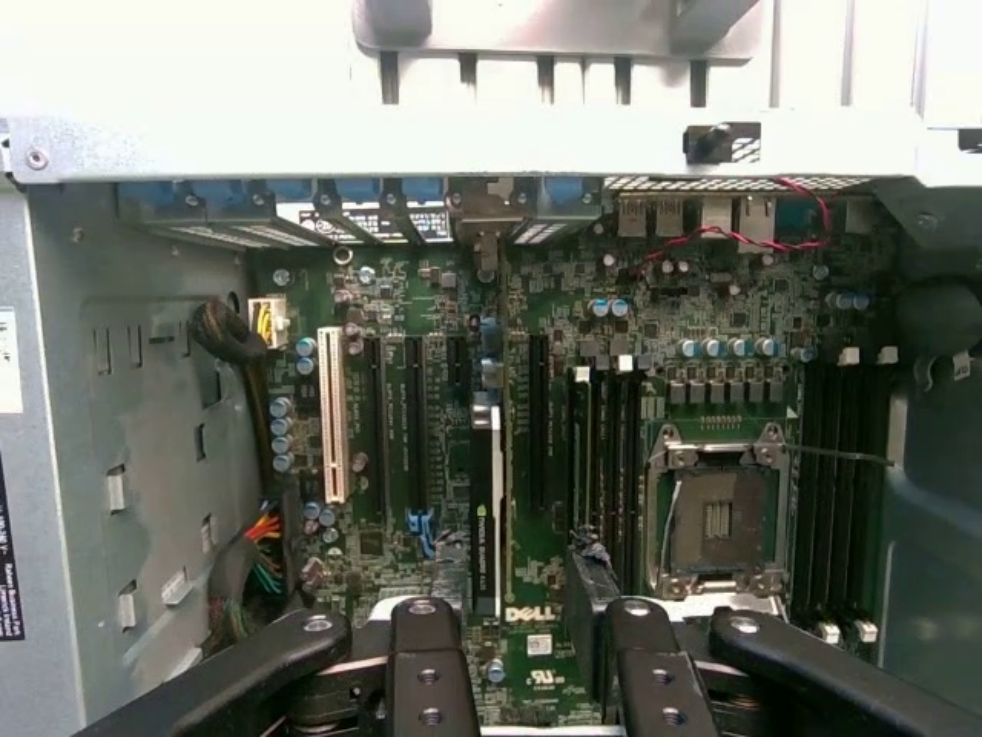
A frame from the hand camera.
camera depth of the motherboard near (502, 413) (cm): 25
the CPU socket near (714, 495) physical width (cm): 8
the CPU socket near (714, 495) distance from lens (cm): 32
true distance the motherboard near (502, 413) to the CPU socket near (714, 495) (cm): 14
